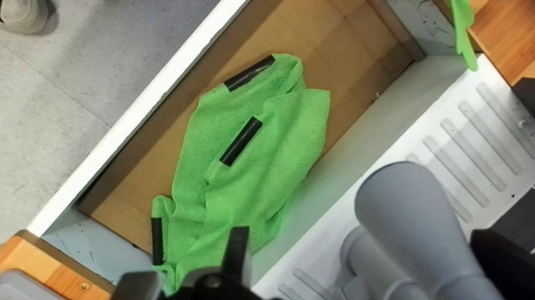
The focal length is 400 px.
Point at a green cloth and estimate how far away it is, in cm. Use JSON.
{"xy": [228, 196], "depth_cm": 36.8}
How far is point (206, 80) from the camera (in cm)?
35.1
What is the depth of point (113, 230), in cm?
37.5
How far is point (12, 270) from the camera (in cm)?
28.6
